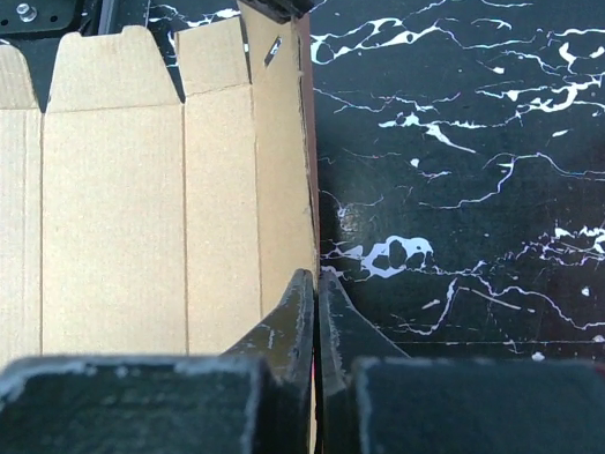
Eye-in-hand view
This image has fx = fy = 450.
### Find the depth of the point at [180, 309].
272 millimeters.

### The point at [139, 45] is how far from the camera?
309 millimeters.

### Let me know the depth of the point at [330, 37].
326 millimeters.

